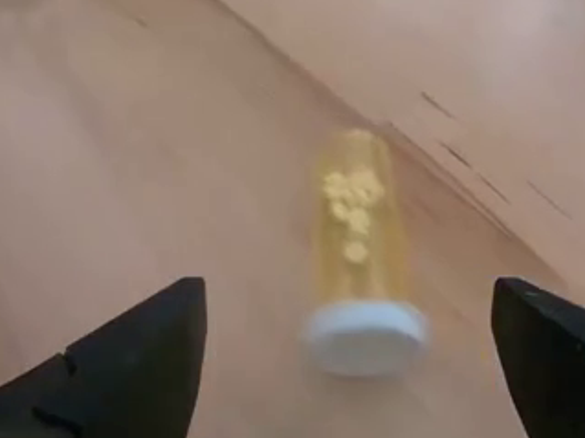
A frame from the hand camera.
**Question:** The point at (x=354, y=195): more than 7 cm from the lens or not? Answer in JSON.
**Answer:** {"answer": true}

**Question:** The point at (x=503, y=389): more than 9.8 cm from the lens or not? Answer in JSON.
**Answer:** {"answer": true}

**Question:** The point at (x=193, y=103): more than 50 cm from the lens or not? Answer in JSON.
**Answer:** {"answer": false}

**Question:** The point at (x=230, y=354): more than 7.1 cm from the lens or not? Answer in JSON.
**Answer:** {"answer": true}

**Question:** The point at (x=343, y=68): more than 53 cm from the lens or not? Answer in JSON.
**Answer:** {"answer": false}

